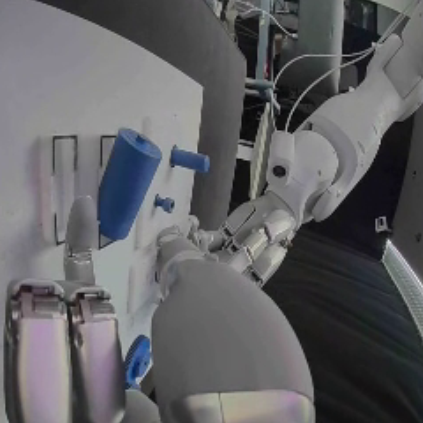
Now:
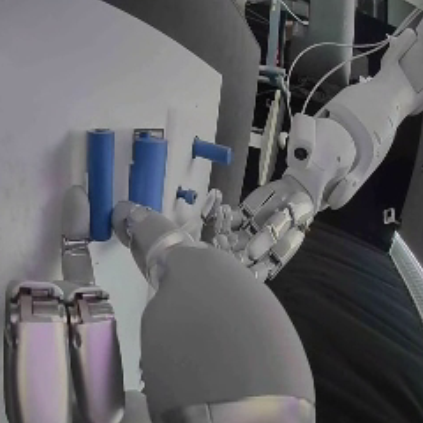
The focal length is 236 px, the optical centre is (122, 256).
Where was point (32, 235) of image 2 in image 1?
[8, 237]
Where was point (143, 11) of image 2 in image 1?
[119, 26]
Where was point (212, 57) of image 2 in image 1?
[192, 69]
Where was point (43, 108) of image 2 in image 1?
[18, 119]
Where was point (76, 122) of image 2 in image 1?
[50, 132]
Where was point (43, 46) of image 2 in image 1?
[18, 62]
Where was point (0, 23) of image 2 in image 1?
out of view
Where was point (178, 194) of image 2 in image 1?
[156, 203]
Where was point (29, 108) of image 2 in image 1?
[4, 119]
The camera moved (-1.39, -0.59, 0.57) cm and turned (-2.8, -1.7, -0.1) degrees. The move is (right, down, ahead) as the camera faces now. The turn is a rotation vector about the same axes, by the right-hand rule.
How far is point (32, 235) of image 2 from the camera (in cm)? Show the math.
In image 1: (8, 237)
Lens distortion: too large to triangulate
Estimated depth ≈ 12.7 cm
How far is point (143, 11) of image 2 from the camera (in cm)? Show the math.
In image 1: (119, 26)
Lens distortion: too large to triangulate
Estimated depth ≈ 14.4 cm
